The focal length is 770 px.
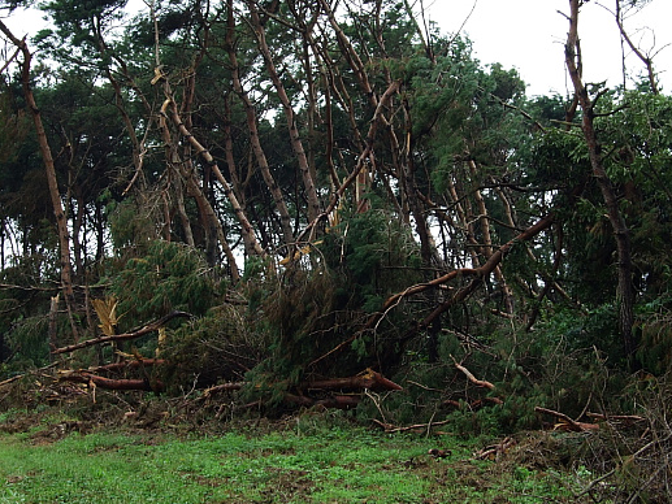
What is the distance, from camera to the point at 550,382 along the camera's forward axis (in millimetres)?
9202

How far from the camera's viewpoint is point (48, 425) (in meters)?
12.4

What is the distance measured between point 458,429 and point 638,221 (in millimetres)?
3479

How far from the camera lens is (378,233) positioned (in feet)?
37.2

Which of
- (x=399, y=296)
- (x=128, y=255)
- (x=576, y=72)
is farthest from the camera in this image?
(x=128, y=255)

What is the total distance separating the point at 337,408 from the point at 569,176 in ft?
15.0

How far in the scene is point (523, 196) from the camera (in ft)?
35.9

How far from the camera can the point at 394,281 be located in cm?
1139

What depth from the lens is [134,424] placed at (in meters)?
11.6

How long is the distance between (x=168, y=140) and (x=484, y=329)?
9.92 meters

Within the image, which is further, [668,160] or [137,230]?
[137,230]

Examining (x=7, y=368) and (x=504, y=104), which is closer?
(x=504, y=104)

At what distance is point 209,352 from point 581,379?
20.0 ft

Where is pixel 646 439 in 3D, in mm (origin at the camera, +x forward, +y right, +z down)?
(5828, 2366, 1431)

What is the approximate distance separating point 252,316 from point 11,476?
5.20 meters

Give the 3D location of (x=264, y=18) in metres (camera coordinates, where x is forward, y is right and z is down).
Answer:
(19.29, -1.79, -5.85)

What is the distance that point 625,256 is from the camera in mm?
9236

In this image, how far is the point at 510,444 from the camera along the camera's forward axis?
7.69 metres

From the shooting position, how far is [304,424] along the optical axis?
33.7 feet

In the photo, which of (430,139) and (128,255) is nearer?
(430,139)

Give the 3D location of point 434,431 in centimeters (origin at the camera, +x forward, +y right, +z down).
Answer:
(948, 122, 221)

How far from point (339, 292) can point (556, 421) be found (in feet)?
12.3

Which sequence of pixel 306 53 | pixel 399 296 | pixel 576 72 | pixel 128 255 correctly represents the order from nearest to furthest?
pixel 576 72
pixel 399 296
pixel 128 255
pixel 306 53
